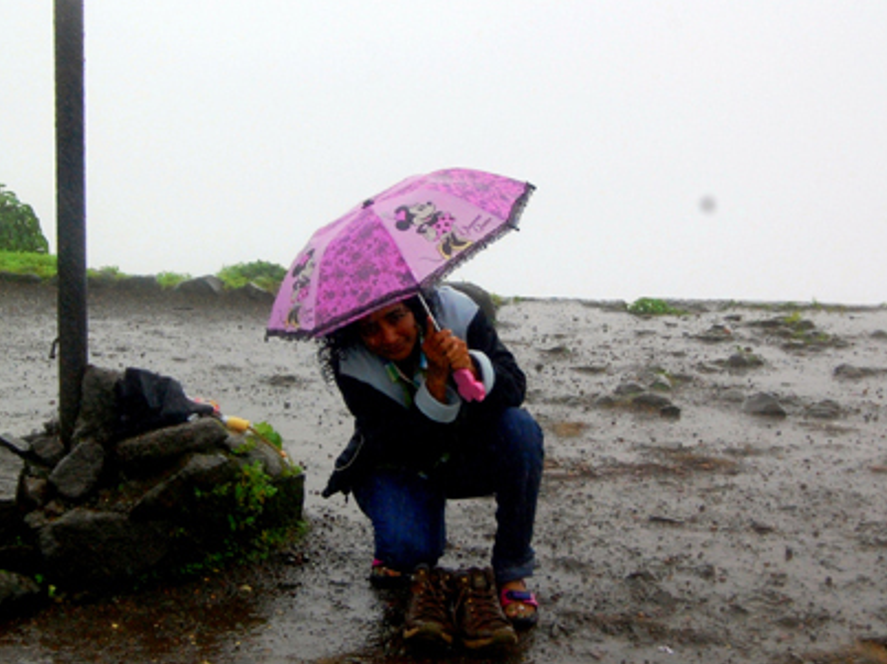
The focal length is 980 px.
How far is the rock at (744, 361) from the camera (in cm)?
945.3
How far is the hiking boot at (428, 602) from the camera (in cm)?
377.0
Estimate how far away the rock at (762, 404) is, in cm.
757.0
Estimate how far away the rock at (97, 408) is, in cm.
464.1
